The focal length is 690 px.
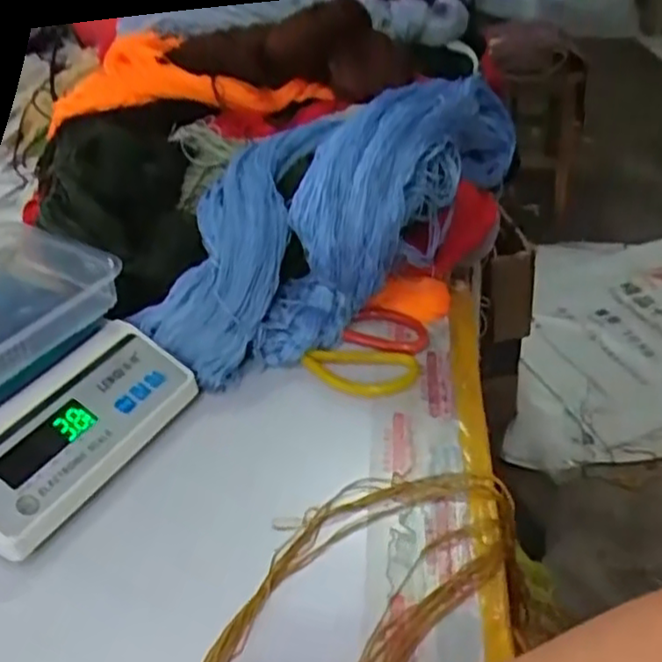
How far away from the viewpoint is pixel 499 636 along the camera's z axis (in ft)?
1.286

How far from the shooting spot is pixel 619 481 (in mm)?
1198

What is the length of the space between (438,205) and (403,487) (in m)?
0.238

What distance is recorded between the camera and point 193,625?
0.506m

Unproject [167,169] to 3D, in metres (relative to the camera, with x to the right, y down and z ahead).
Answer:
(-0.155, -0.152, 0.653)

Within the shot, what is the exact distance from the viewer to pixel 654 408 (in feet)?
4.383

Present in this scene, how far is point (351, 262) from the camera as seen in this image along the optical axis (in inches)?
22.63

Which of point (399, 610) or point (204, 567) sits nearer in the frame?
point (399, 610)

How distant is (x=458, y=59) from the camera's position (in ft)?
2.630

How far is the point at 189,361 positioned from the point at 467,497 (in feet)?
0.821

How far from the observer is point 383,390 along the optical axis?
0.564m

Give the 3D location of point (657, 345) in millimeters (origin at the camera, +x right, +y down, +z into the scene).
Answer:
(684, 30, 1450)

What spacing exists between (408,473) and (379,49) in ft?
1.473

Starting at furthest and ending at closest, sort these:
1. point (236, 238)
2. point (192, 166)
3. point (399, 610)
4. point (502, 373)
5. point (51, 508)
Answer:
point (502, 373), point (192, 166), point (236, 238), point (51, 508), point (399, 610)

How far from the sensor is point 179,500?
0.540 metres

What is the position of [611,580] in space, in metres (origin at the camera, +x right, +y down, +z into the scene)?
(0.424, 0.377, 1.045)

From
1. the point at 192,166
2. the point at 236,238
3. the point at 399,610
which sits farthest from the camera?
the point at 192,166

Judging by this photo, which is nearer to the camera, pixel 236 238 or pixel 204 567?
pixel 204 567

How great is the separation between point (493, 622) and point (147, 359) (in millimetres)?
325

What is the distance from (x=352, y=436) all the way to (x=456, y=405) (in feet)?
0.281

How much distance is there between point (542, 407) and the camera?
1353mm

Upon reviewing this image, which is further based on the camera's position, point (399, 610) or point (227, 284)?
point (227, 284)

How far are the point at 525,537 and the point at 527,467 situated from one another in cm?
44.2
